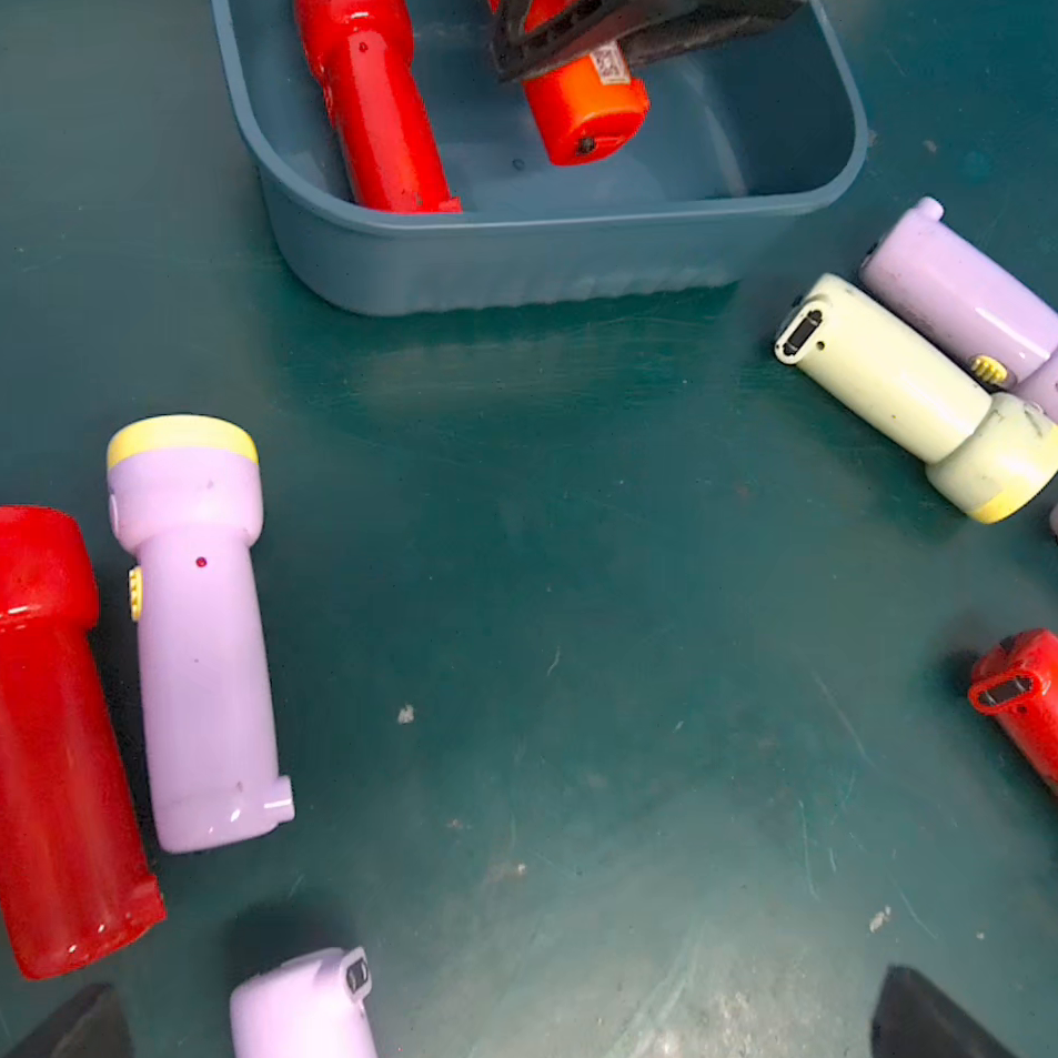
[request] I'm trying to tell which is farther from the camera, the red-headed flashlight near 32,746 or the loose red flashlight near 365,77.
[reply] The loose red flashlight is the farther one.
[request] What depth would a depth sensor at the camera report for the lilac neighbour, in centimeters?
[reply] Its depth is about 32.7 centimeters.
[request] Guess how far the pale yellow flashlight near 910,399 is from the lens. [centimeters]
[reply] It's about 30.7 centimeters away.
[request] For my lab report, what is the width of the yellow-ringed lilac flashlight near 201,642, in centimeters?
[reply] Around 3.4 centimeters, I'd say.
[request] If I'm looking through this camera, how far away is the yellow-ringed lilac flashlight near 201,642, in centimeters?
[reply] 21.0 centimeters or so.
